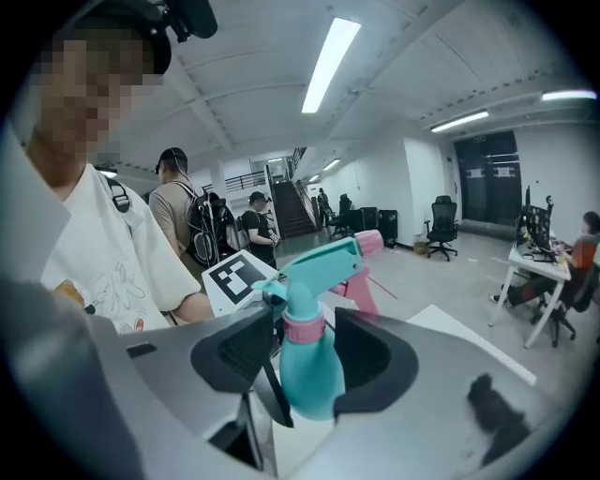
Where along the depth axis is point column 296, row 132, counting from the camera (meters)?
about 2.668 m
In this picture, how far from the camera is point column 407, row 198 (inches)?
about 101.8 in
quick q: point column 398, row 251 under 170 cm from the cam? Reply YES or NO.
NO
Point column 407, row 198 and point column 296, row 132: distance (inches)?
about 110.2 in
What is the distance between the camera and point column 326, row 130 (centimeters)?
about 258.7 cm
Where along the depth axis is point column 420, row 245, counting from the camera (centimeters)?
about 254.2 cm
